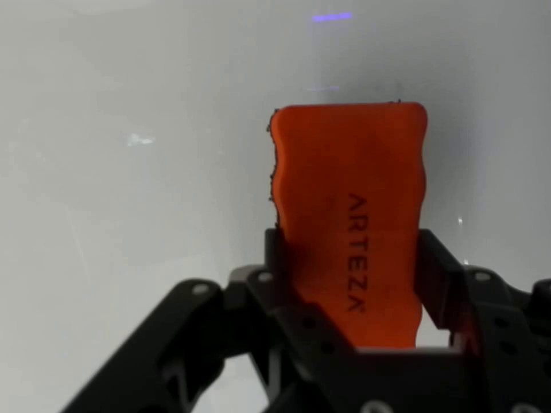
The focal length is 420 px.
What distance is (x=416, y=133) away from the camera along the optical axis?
0.147m

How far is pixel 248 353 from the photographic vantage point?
0.122m

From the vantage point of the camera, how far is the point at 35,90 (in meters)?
0.182

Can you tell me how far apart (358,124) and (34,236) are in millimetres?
160

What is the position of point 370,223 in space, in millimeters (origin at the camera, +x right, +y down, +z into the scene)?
(34, 6, 151)

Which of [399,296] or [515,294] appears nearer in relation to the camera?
[515,294]

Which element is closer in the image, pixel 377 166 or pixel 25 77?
pixel 377 166

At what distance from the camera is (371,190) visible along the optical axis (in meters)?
0.148

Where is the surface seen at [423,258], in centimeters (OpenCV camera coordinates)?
(5.3, 1.9, 15.1)

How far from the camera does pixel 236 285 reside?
0.127 meters

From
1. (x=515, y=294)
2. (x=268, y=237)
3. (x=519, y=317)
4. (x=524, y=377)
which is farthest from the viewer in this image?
(x=268, y=237)

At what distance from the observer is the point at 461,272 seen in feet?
0.422

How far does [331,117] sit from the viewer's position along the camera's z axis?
0.472 ft

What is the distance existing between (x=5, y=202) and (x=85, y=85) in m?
0.067

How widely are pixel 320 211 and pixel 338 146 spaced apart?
0.93 inches

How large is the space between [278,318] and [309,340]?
0.035 ft

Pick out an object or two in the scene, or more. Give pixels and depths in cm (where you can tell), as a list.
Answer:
- board (70, 229)
- eraser (349, 166): 14.7 cm

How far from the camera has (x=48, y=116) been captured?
0.185 m
